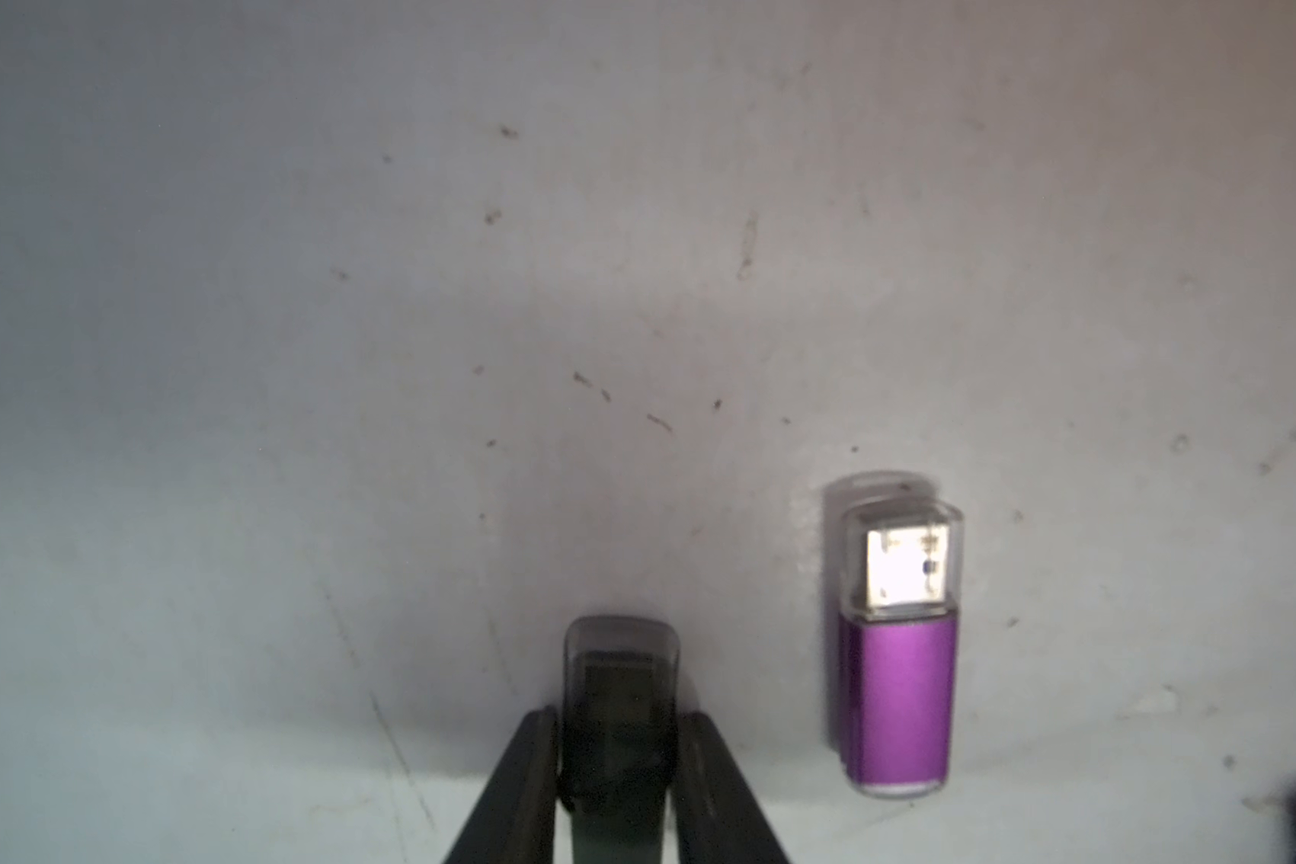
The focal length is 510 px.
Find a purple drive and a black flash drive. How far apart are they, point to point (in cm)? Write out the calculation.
Purple drive: pixel (901, 535), depth ≈ 7.6 cm
Black flash drive: pixel (612, 846), depth ≈ 9.0 cm
Offset across the image ≈ 6.8 cm
Depth offset = 9.0 - 7.6 = 1.4 cm
Straight-line distance = √(offset across the image² + depth offset²) = √(6.8² + 1.4²) = 6.9 cm
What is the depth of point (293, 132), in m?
0.068
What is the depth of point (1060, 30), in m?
0.061
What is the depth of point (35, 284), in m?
0.076
